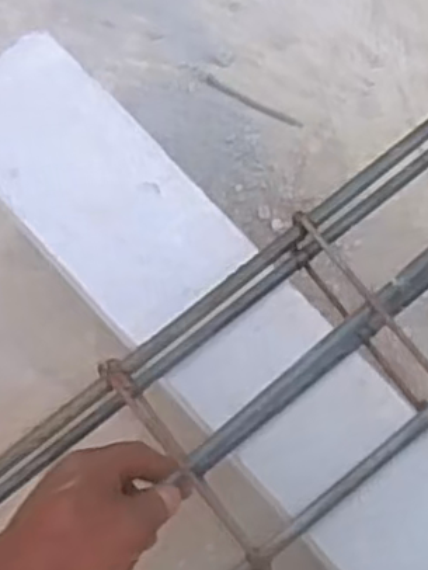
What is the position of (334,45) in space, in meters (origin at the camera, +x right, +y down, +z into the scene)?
(0.116, -0.227, 0.900)

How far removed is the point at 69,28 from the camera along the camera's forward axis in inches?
36.56

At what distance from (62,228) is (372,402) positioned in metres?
0.23

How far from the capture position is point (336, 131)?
0.89 metres

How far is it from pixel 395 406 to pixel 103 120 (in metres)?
0.27

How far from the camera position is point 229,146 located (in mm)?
874

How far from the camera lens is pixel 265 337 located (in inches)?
23.50

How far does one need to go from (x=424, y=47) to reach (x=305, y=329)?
42.6 centimetres

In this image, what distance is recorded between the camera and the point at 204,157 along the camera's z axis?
0.88 meters

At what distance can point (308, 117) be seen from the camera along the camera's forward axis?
886mm

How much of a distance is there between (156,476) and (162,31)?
1.759 ft

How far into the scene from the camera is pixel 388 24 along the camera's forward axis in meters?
0.91

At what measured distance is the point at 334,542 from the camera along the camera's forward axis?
0.55m

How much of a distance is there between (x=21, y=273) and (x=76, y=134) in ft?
0.82

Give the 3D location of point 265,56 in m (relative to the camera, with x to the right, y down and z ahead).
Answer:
(0.051, -0.214, 0.898)

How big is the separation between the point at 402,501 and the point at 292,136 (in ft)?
1.40

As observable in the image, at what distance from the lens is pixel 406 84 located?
0.89 meters

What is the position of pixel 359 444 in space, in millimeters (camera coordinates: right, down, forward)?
(91, 99, 568)
